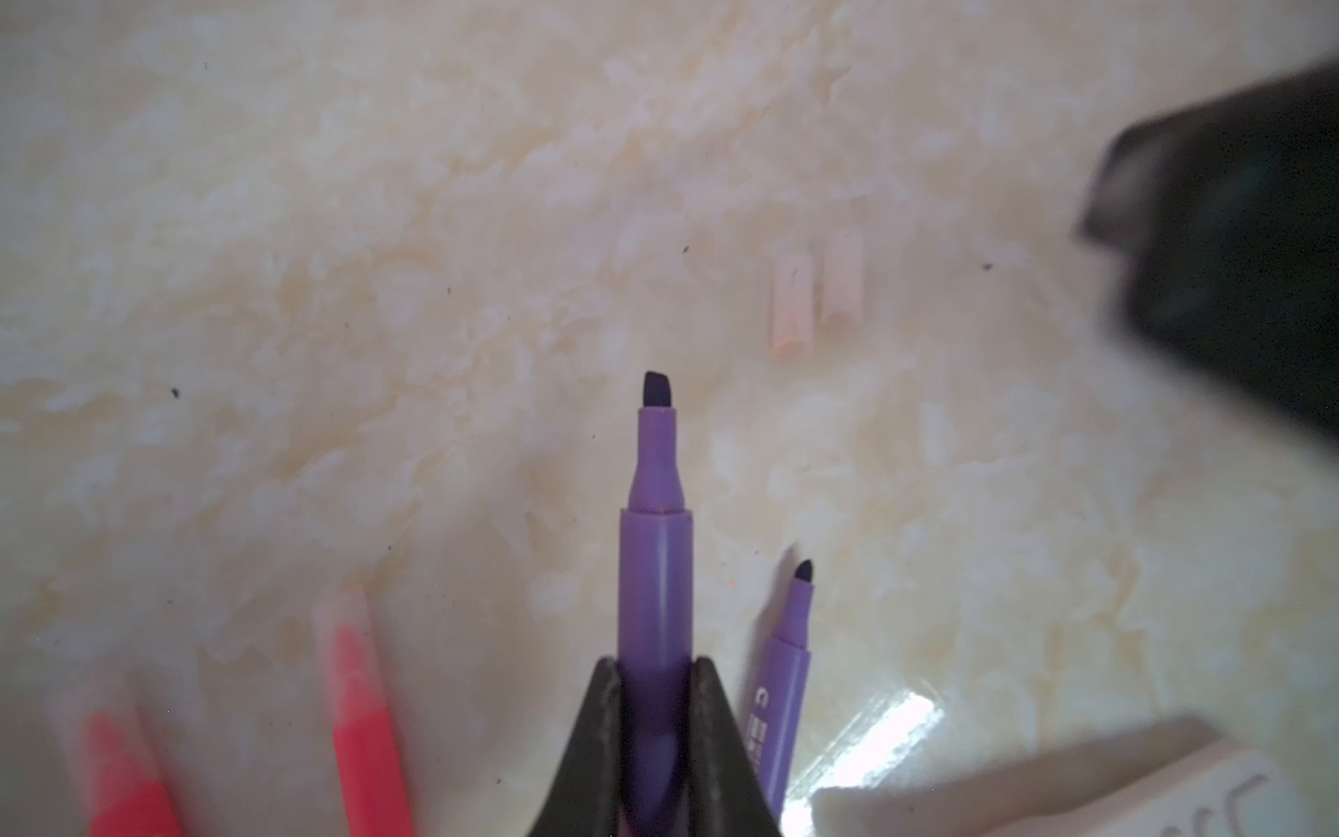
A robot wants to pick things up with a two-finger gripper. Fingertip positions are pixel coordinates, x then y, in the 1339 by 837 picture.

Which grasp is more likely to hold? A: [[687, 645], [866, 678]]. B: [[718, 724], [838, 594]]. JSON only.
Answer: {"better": "A", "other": "slips"}

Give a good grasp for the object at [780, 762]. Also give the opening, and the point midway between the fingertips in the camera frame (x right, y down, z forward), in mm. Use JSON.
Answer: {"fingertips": [[724, 649], [831, 683]], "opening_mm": 37, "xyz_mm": [42, 78, 157]}

